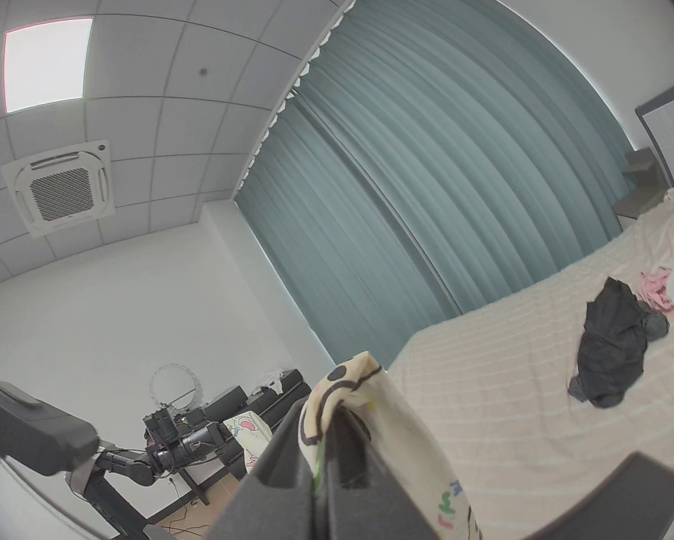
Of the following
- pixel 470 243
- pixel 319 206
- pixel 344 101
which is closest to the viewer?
pixel 470 243

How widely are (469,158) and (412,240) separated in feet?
2.37

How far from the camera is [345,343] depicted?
254.4cm

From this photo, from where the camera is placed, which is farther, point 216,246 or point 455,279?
point 216,246

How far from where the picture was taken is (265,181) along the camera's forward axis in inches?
100.95

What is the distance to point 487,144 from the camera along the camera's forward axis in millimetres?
1256

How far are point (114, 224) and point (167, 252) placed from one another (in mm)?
738

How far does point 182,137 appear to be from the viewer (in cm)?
168.0

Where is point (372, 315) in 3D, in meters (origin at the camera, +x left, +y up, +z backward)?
(-0.353, -0.436, -2.202)

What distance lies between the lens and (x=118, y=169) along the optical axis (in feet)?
4.66

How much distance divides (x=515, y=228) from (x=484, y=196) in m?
0.29

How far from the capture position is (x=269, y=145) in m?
2.36

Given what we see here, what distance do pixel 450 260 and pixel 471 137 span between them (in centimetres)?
86.9

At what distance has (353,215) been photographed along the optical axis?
2.01 metres

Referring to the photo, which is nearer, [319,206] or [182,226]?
[319,206]

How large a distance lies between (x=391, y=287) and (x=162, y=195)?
8.611ft

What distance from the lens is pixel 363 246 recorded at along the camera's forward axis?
6.705ft

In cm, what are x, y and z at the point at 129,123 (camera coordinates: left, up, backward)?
(159.0, 119.4, -118.0)

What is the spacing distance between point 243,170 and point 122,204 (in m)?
1.52

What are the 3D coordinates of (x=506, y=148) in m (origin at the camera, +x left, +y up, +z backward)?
(-1.097, 0.771, -1.196)

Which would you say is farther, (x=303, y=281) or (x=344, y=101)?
(x=303, y=281)

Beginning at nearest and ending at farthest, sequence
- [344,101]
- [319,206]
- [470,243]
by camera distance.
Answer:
[470,243], [344,101], [319,206]

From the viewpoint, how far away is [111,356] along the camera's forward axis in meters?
1.54
